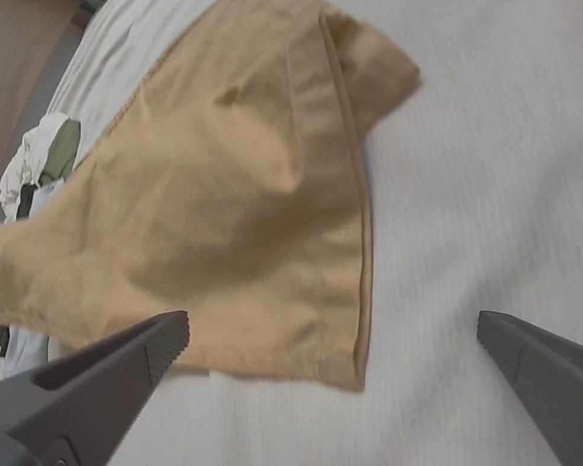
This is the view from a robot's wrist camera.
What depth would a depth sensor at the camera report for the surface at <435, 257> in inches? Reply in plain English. Relative to the camera, the surface at <435, 257> sits at a depth of 4.2 in.
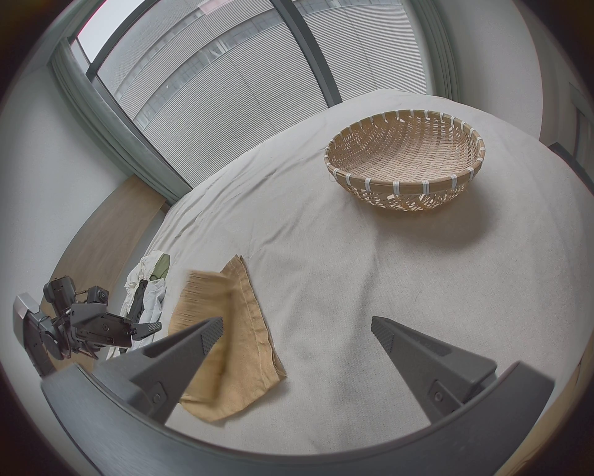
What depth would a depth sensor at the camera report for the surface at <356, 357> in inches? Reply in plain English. Relative to the camera, the surface at <356, 357> sits at a depth of 5.6 in.
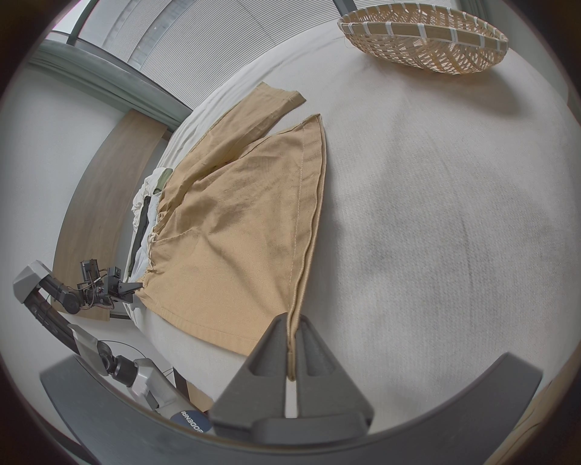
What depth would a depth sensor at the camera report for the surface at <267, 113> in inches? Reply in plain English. Relative to the camera, the surface at <267, 113> sits at a depth of 8.6 in.
